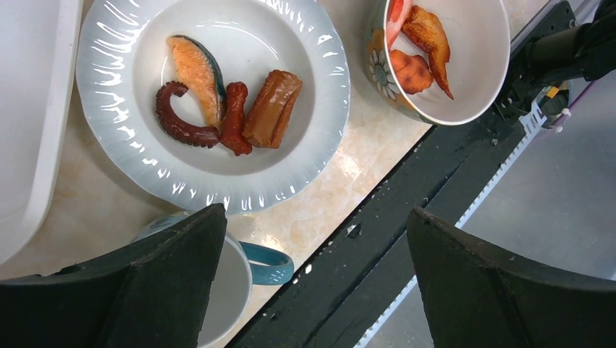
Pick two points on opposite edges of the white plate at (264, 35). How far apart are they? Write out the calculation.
True size ≈ 20.5 cm
Opposite edges: (83, 106), (349, 106)
Size in the image = 349 - 83 = 266 px
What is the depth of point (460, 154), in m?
0.40
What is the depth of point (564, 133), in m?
0.47
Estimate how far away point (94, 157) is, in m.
0.25
